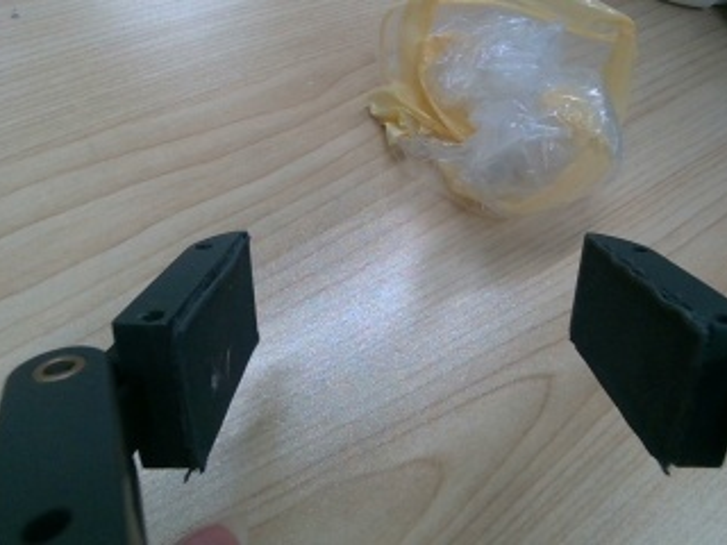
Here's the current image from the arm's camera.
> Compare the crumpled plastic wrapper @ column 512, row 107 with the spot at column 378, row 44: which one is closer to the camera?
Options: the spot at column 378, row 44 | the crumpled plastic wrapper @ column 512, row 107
the crumpled plastic wrapper @ column 512, row 107
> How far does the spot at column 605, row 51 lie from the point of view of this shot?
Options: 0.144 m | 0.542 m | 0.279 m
0.144 m
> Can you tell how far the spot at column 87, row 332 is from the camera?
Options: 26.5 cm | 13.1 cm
13.1 cm
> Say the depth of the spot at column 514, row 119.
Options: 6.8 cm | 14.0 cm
14.0 cm
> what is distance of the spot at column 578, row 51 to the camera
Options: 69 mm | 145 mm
145 mm
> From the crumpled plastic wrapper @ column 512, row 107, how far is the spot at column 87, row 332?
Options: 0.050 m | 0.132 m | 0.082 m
0.132 m
